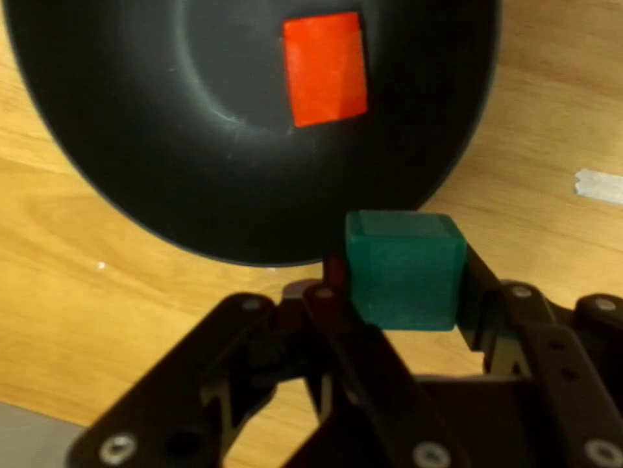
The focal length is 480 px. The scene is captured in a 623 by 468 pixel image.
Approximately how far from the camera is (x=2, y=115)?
0.281 m

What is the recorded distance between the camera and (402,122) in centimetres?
22.0

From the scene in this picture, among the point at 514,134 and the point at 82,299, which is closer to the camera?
the point at 514,134

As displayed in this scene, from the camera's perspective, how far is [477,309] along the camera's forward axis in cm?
13.8

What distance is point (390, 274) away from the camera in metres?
0.142

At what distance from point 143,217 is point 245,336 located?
124 mm

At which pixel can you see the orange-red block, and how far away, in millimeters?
(326, 69), 227 millimeters

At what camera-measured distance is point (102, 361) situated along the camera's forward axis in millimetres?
352

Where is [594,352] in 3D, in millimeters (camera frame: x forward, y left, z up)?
(115, -68, -29)

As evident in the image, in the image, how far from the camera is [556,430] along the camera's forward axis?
73mm

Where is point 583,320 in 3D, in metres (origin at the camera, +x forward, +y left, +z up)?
(0.119, -0.068, -0.022)

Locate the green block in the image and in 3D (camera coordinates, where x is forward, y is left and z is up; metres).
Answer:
[406,279], at (0.142, -0.028, -0.014)

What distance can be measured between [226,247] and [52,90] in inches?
3.85

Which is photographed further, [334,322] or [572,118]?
[572,118]

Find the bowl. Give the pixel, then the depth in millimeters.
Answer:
[143, 175], 224 millimeters

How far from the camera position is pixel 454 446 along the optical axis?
0.069m

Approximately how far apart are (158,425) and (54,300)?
0.981ft

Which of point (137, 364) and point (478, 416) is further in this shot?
point (137, 364)

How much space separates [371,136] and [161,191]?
104mm

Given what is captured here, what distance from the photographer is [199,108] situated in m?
0.248
